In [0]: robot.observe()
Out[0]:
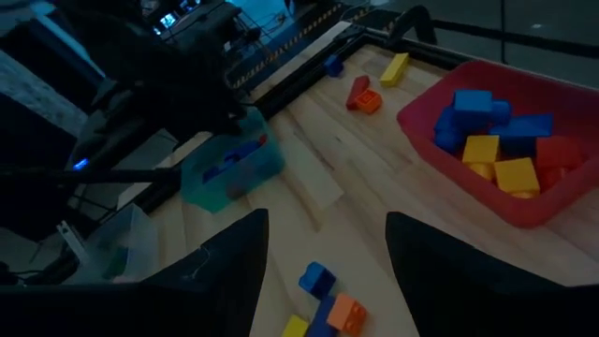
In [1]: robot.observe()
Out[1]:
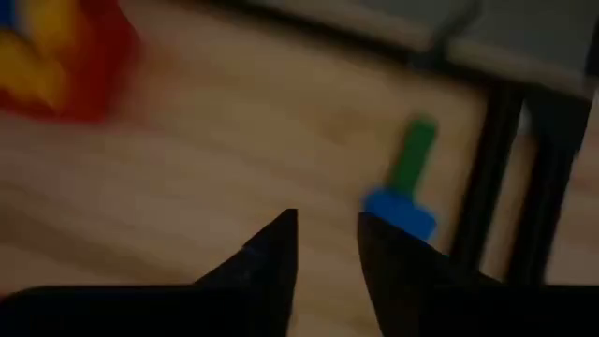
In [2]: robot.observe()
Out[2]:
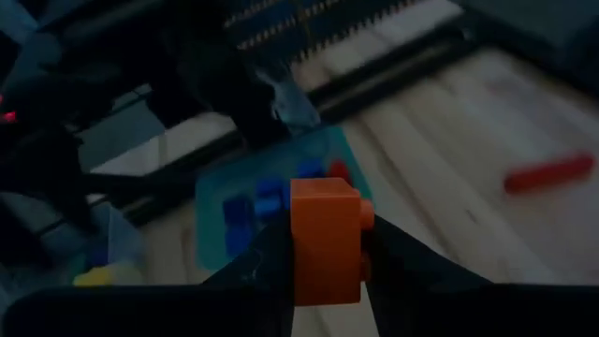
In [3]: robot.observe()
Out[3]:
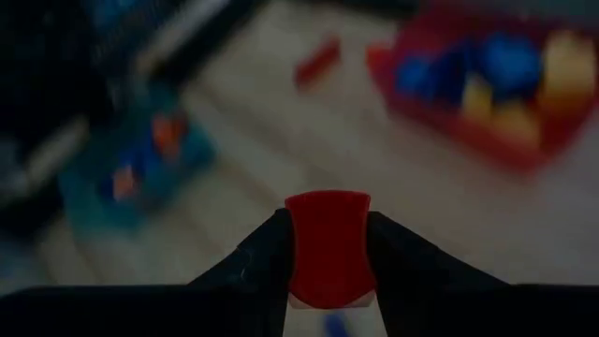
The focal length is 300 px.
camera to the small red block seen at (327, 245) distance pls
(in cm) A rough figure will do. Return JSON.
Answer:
{"answer_cm": 9}
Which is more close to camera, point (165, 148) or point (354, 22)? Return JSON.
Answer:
{"answer": "point (165, 148)"}
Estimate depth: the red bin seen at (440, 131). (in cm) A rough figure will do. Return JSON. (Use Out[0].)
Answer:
{"answer_cm": 38}
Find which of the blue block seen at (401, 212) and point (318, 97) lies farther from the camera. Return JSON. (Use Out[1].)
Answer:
{"answer": "point (318, 97)"}
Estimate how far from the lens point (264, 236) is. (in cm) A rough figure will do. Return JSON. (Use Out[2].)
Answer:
{"answer_cm": 8}
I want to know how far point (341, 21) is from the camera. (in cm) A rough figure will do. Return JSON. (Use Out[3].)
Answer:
{"answer_cm": 47}
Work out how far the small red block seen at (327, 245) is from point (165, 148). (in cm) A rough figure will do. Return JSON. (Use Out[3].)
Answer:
{"answer_cm": 36}
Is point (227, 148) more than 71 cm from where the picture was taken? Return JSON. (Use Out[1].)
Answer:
{"answer": false}
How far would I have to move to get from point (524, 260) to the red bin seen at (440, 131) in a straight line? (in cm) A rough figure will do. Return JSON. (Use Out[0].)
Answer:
{"answer_cm": 17}
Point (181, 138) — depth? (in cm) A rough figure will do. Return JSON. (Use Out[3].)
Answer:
{"answer_cm": 39}
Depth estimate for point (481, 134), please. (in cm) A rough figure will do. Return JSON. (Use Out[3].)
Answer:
{"answer_cm": 27}
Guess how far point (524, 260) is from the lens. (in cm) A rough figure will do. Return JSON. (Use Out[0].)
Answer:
{"answer_cm": 27}
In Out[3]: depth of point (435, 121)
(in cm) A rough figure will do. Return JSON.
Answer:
{"answer_cm": 31}
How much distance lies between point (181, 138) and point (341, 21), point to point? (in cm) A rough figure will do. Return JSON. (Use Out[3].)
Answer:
{"answer_cm": 30}
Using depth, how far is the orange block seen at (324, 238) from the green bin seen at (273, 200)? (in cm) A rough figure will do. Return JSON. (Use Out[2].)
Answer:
{"answer_cm": 27}
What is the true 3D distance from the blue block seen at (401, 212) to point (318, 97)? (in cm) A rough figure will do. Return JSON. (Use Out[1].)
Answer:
{"answer_cm": 13}
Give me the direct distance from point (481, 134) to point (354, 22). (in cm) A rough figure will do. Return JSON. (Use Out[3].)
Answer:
{"answer_cm": 28}
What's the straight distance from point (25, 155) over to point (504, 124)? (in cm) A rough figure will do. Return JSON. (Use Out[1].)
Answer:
{"answer_cm": 45}
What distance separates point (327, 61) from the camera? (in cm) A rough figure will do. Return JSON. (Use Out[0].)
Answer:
{"answer_cm": 65}
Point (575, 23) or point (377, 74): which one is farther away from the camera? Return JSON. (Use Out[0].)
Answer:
{"answer": "point (575, 23)"}
